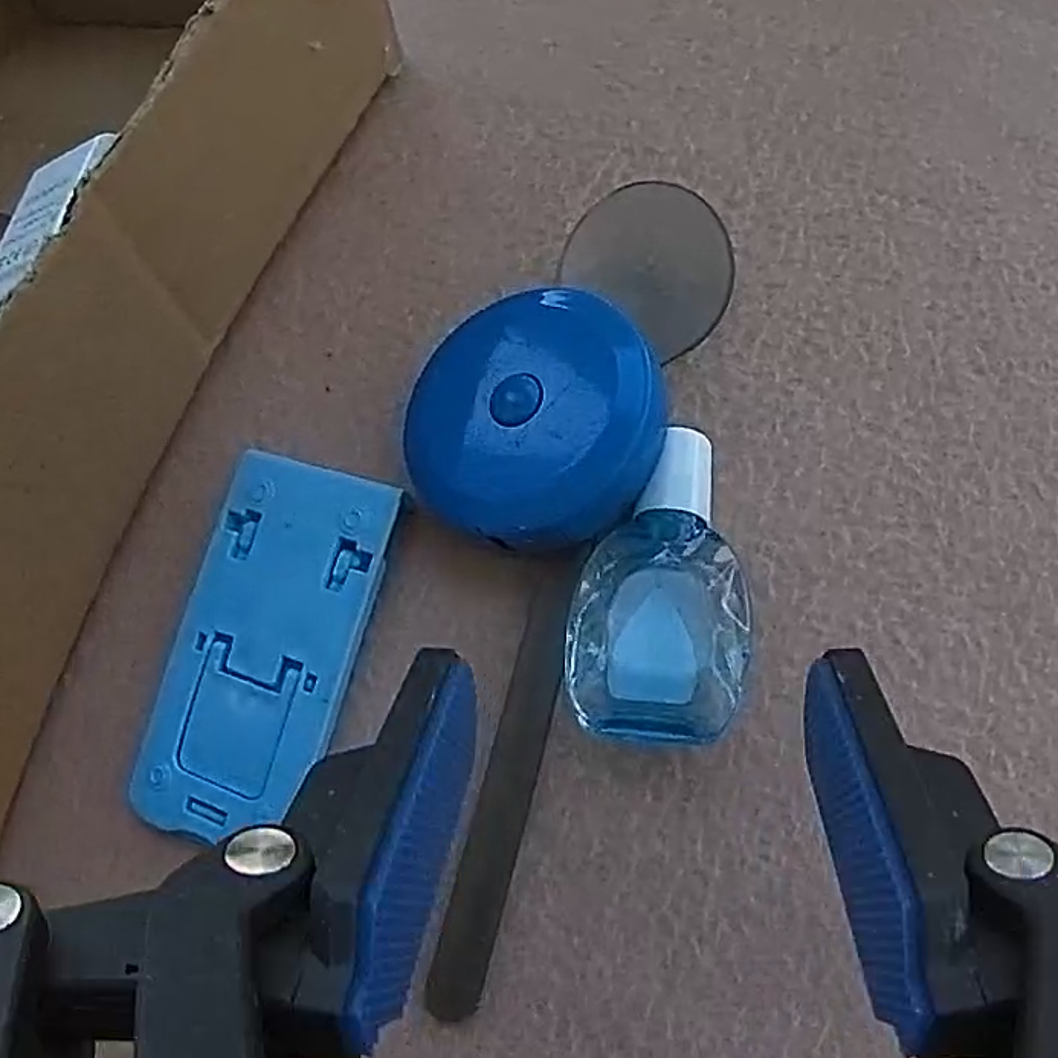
The small blue bottle measures 0.028 m across.
Judging from the image, the small blue bottle is about 0.048 m long.
The cardboard box appears at a camera distance of 0.136 m.
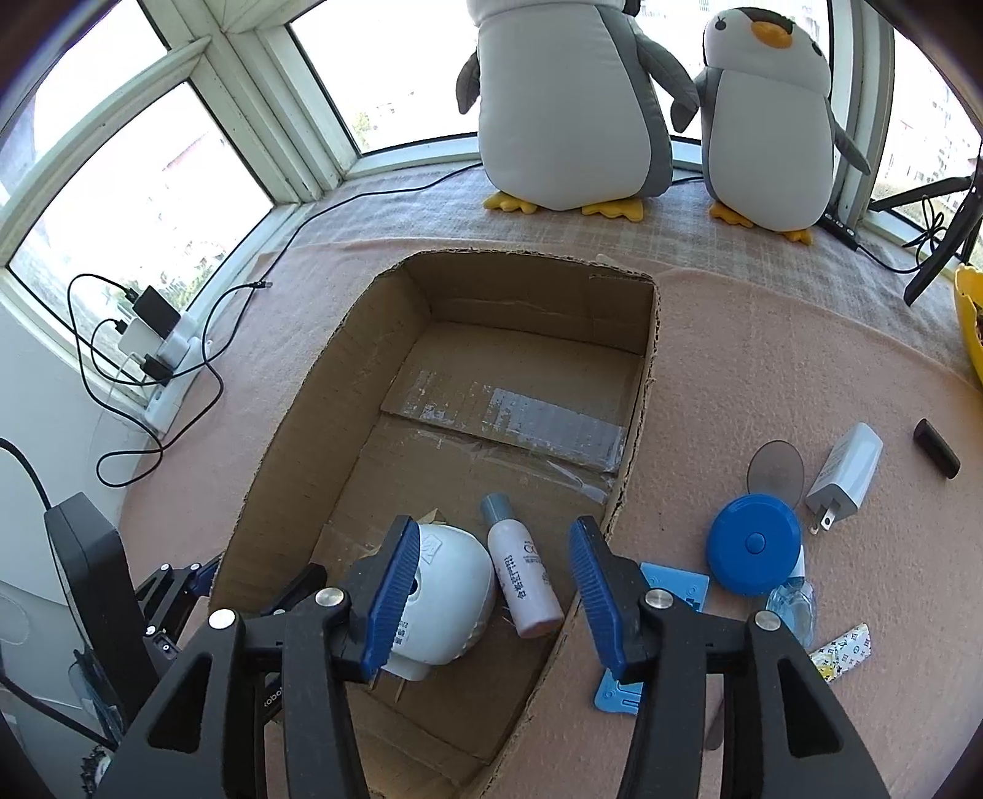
The small white bottle measures 0.020 m across.
The small white bottle appears at a camera distance of 0.138 m.
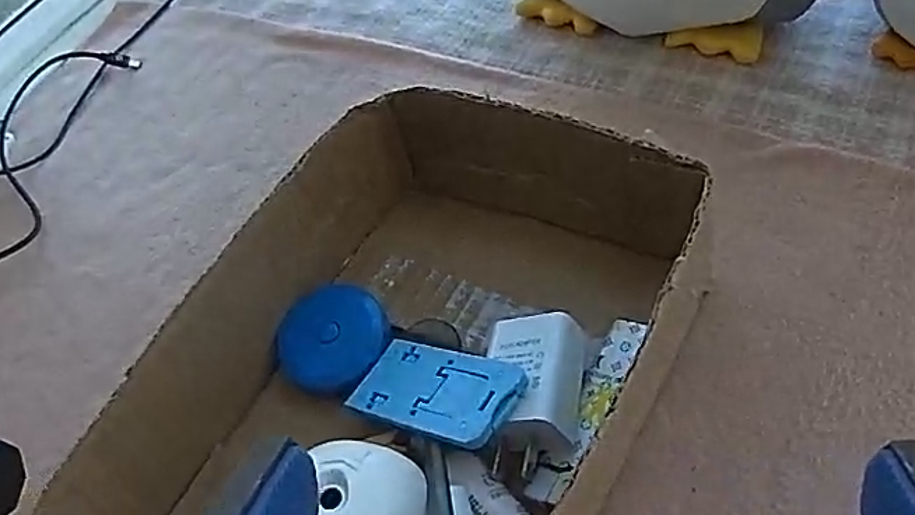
The blue round tape measure measures 0.051 m across.
The blue round tape measure appears at a camera distance of 0.350 m.
